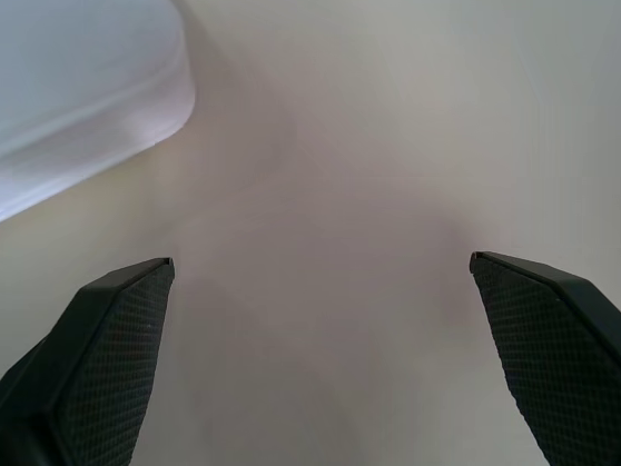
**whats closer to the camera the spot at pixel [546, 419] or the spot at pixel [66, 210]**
the spot at pixel [546, 419]

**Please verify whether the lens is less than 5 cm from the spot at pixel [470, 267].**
no

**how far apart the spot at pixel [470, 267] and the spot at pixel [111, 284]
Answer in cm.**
about 8.0 cm

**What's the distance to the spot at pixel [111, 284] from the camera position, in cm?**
about 7.4 cm

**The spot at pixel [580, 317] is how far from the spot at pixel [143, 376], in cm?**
about 7.4 cm

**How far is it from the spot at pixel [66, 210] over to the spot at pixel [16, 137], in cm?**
about 2.2 cm

